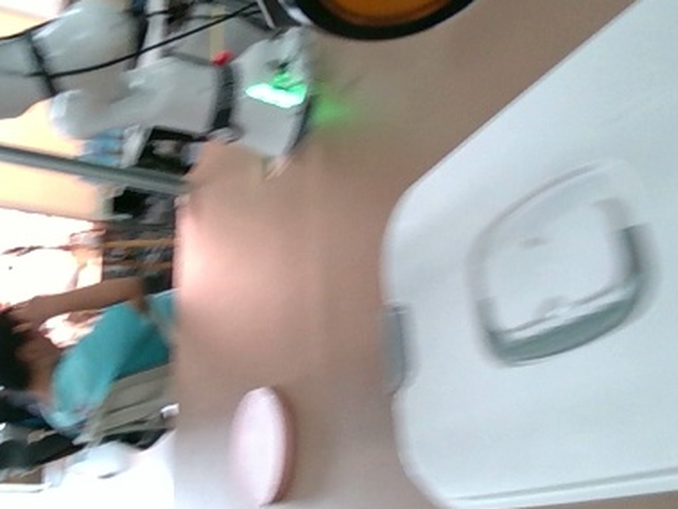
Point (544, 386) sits 39.1 centimeters from the camera.
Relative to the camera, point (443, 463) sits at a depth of 46.3 centimeters.
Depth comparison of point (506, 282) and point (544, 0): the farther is point (544, 0).
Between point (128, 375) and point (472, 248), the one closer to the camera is point (472, 248).
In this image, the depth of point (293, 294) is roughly 107.6 centimeters.
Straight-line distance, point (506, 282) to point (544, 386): 7.0 centimeters.
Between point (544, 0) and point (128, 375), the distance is 174.0 centimeters.
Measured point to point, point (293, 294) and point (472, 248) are 63.3 centimeters apart.
